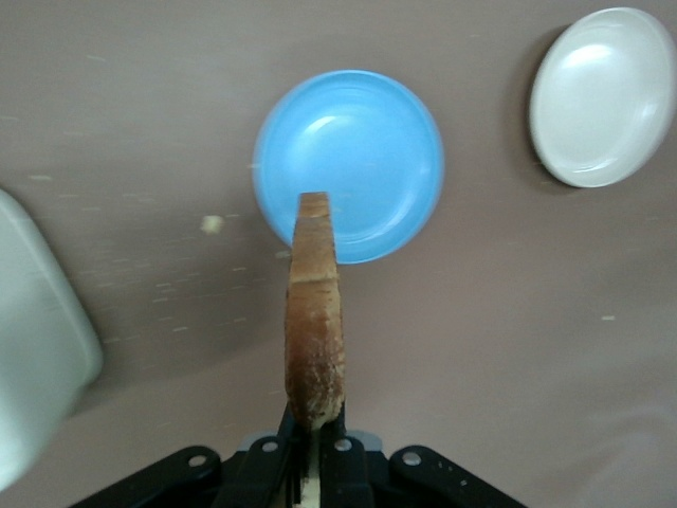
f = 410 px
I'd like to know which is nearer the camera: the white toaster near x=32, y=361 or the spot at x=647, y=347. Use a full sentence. The white toaster near x=32, y=361 and the spot at x=647, y=347 differ in depth, and the closer of them is the white toaster near x=32, y=361.
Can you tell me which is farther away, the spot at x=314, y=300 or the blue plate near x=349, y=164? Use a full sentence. Measured from the camera, the farther of the spot at x=314, y=300 and the blue plate near x=349, y=164 is the blue plate near x=349, y=164.
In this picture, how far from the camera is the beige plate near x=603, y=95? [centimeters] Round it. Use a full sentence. The beige plate near x=603, y=95 sits 49 centimeters from the camera.
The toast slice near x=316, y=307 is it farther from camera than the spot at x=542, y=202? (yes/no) No.
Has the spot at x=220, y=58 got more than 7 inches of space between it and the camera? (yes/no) Yes.
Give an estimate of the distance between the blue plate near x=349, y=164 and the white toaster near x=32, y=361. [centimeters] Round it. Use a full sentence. A string stretched from the blue plate near x=349, y=164 to the white toaster near x=32, y=361 would measure 33 centimeters.
